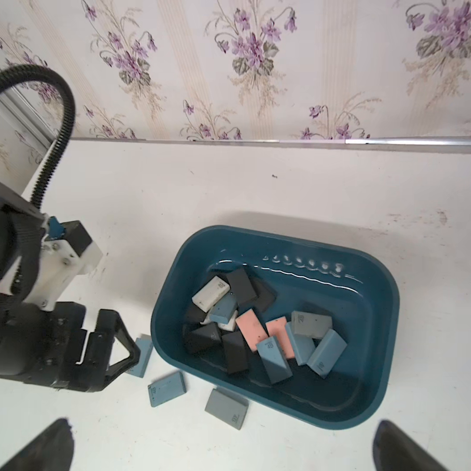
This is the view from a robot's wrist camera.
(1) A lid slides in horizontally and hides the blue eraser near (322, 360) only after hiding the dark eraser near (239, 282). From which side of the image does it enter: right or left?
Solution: Left
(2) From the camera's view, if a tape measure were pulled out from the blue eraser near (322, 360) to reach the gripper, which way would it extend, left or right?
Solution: Left
